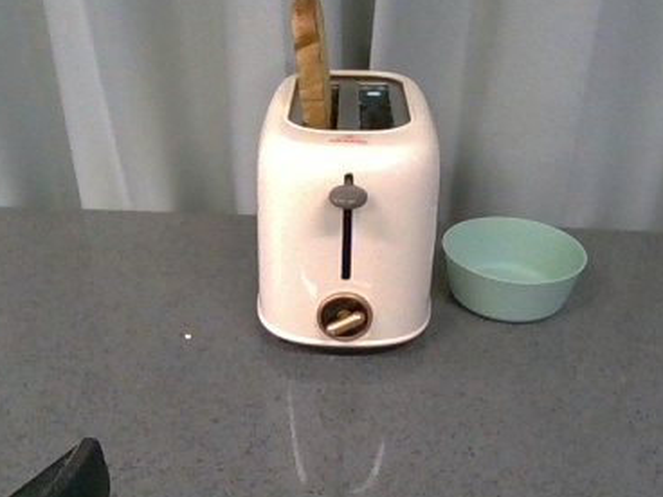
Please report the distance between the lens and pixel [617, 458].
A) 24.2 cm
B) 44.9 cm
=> B
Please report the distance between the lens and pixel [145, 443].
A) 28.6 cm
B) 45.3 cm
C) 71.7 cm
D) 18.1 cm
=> B
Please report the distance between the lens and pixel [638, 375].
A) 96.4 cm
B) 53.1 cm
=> B
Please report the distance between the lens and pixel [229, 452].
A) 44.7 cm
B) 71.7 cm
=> A
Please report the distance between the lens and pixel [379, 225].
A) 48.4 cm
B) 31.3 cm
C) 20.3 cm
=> A
